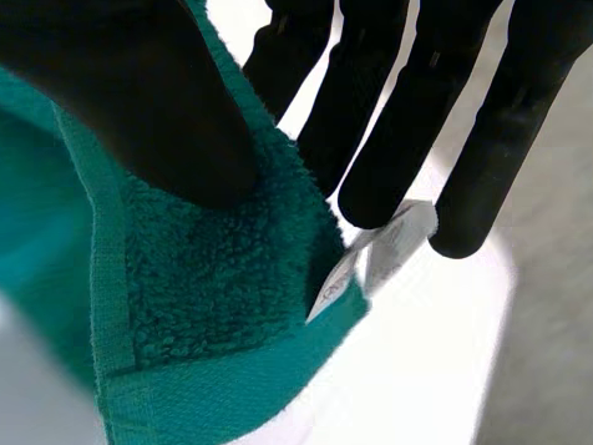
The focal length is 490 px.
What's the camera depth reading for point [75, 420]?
~0.207 m
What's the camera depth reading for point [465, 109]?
~0.605 m
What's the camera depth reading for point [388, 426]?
~0.328 m
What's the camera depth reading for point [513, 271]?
~0.632 m
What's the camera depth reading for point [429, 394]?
~0.376 m
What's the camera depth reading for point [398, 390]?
~0.352 m
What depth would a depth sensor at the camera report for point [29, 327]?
~0.215 m
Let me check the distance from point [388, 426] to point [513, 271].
~0.384 m
